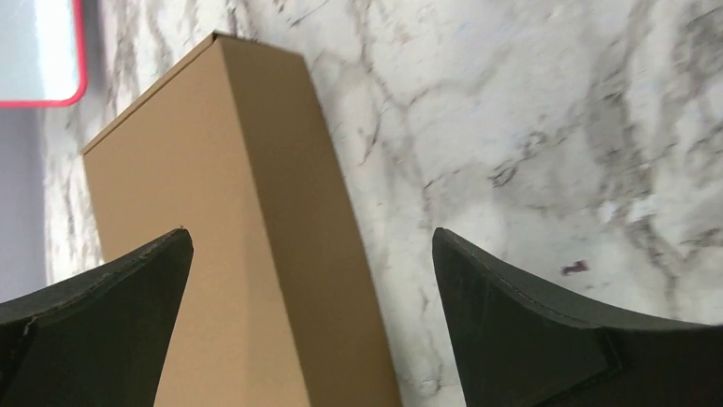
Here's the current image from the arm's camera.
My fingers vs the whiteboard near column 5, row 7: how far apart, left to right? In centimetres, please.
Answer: Left by 29.1 cm
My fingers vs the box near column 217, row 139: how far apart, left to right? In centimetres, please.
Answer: Left by 4.8 cm
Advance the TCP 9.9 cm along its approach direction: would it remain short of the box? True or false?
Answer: False
